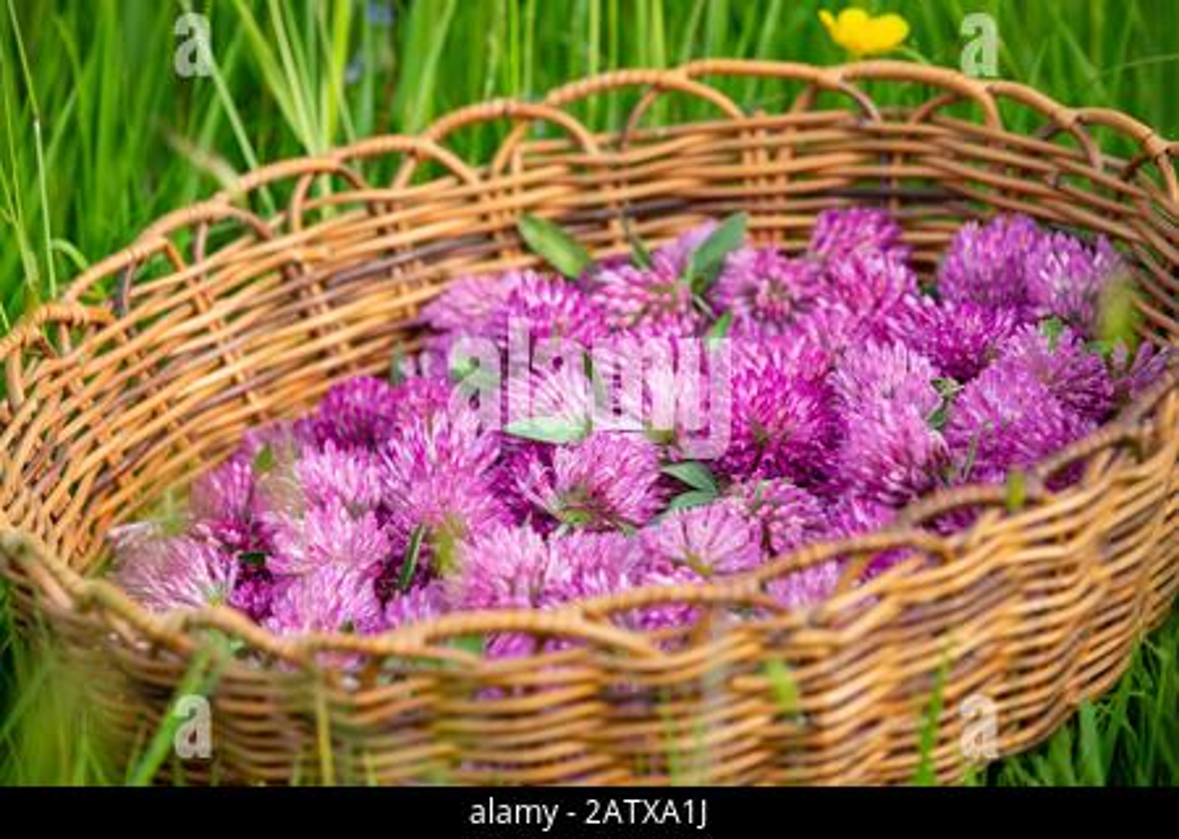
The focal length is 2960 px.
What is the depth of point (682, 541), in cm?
66.4
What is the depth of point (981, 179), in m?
0.792
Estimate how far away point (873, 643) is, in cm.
60.2
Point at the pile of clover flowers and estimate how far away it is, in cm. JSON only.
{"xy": [640, 483], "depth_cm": 70.0}
